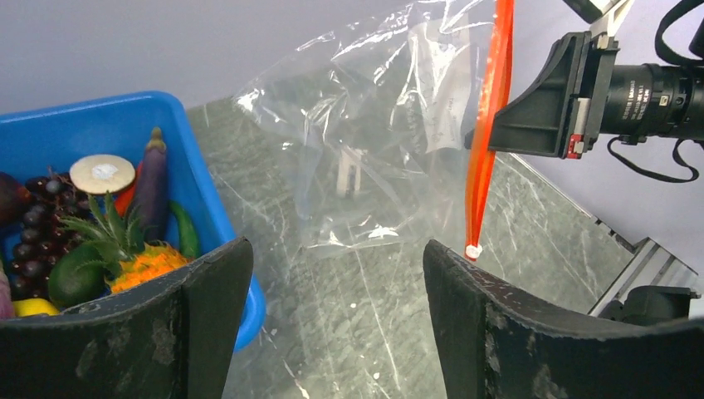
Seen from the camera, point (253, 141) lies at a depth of 0.656 metres.
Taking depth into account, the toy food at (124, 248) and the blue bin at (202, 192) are 0.106 metres apart.
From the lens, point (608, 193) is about 0.691 metres away.
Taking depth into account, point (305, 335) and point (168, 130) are 0.353 metres apart.
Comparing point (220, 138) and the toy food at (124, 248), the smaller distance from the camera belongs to the toy food at (124, 248).
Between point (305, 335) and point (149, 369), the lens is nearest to point (149, 369).
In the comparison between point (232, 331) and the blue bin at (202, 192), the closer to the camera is point (232, 331).
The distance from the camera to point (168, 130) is 0.522 metres.
